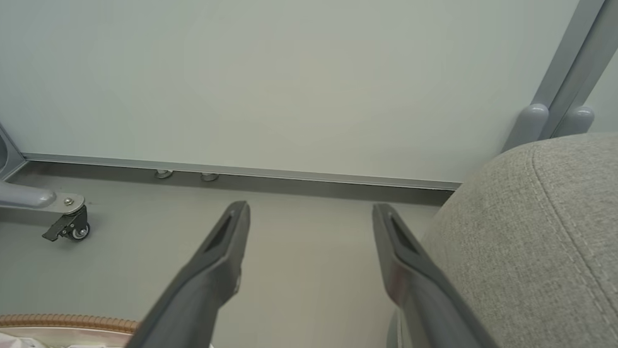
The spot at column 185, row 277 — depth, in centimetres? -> Depth: 7.6 cm.
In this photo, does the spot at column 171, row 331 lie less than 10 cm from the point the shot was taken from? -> yes
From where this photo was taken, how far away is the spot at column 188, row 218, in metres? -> Looks like 0.583 m.
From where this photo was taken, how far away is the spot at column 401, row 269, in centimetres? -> Roughly 8.1 cm.
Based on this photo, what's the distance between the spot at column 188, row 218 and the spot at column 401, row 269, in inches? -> Roughly 22.3 in in a straight line.
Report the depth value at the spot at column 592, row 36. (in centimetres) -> Roughly 38.5 cm.
